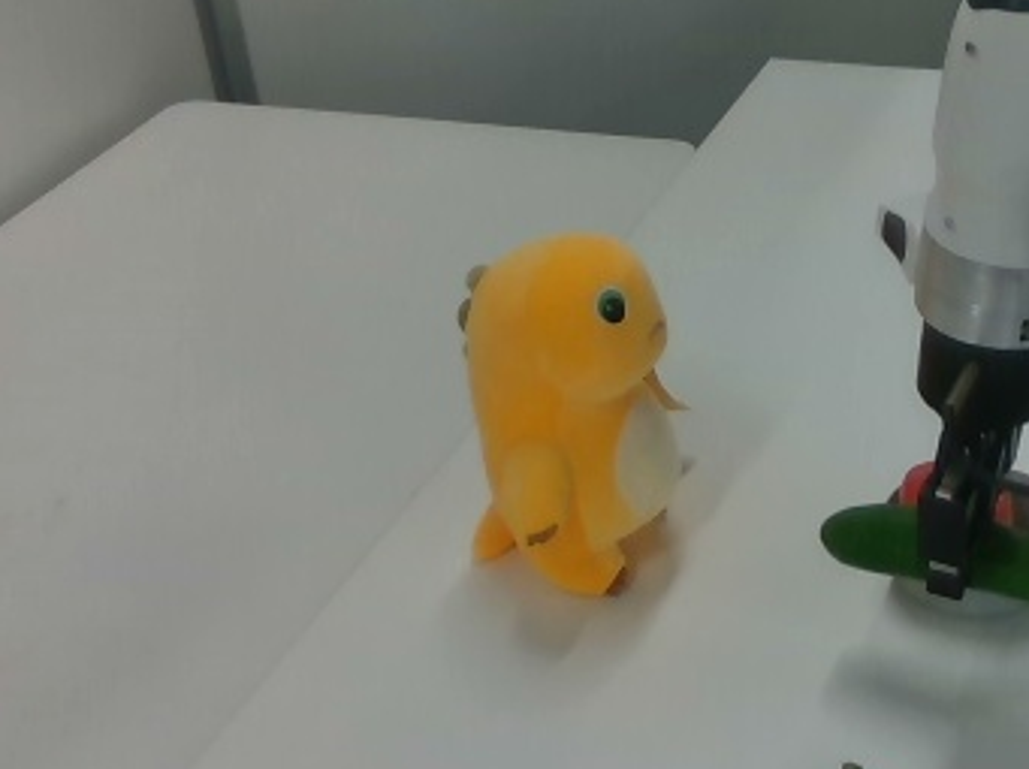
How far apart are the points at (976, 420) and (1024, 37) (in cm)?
21.2
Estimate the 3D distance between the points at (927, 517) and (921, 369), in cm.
7.8
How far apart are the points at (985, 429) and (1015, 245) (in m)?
0.114
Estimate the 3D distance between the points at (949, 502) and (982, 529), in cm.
12.6
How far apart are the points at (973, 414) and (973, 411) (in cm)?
0.2
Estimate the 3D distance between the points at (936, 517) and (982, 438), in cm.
4.8
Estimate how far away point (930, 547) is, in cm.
100.2
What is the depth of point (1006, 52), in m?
0.827
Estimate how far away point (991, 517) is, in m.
1.072
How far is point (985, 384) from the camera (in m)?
0.944
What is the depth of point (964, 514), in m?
0.964
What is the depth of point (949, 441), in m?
0.974
